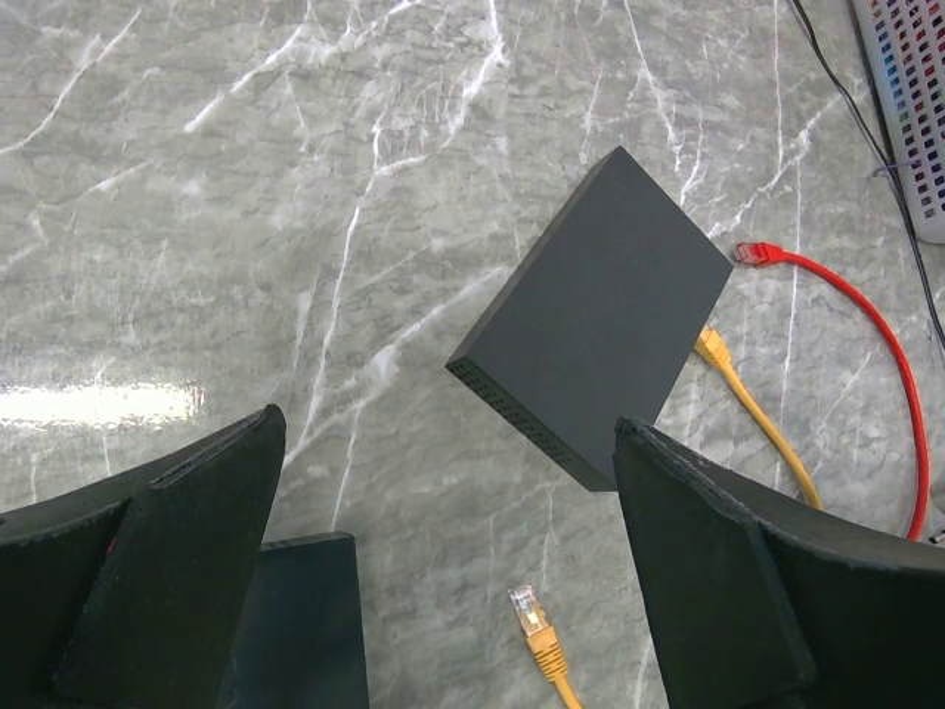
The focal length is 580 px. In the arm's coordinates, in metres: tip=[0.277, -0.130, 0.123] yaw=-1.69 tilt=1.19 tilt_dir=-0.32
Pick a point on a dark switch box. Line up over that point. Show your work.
Dark switch box: at (585, 338)
Spot straight below the gripper: (344, 460)
Gap right in the image: about 0.107 m
Gap up in the image: about 0.061 m
Image right, in the arm's axes = (cos(yaw), sin(yaw)) = (cos(-1.69), sin(-1.69)) = (-0.119, -0.993)
Image up, in the arm's axes = (-sin(yaw), cos(yaw)) = (0.993, -0.119)
Move = gap right * image right + gap up * image up = 0.107 * (-0.119, -0.993) + 0.061 * (0.993, -0.119) = (0.048, -0.114) m
Goal = tip + move = (0.277, -0.130) + (0.048, -0.114) = (0.325, -0.244) m
Distance to move = sqrt(0.048^2 + (-0.114)^2) = 0.124 m
Lined up before the move (within 0.02 m)? 0.124 >= 0.02, so no
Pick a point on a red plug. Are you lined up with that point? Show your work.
Red plug: at (749, 251)
Spot straight below the gripper: (344, 460)
Gap right in the image: about 0.246 m
Gap up in the image: about 0.142 m
Image right, in the arm's axes = (cos(yaw), sin(yaw)) = (cos(-1.69), sin(-1.69)) = (-0.119, -0.993)
Image up, in the arm's axes = (-sin(yaw), cos(yaw)) = (0.993, -0.119)
Move = gap right * image right + gap up * image up = 0.246 * (-0.119, -0.993) + 0.142 * (0.993, -0.119) = (0.112, -0.261) m
Goal = tip + move = (0.277, -0.130) + (0.112, -0.261) = (0.389, -0.391) m
Distance to move = sqrt(0.112^2 + (-0.261)^2) = 0.284 m
Lined up (within 0.02 m)? 0.284 >= 0.02, so no
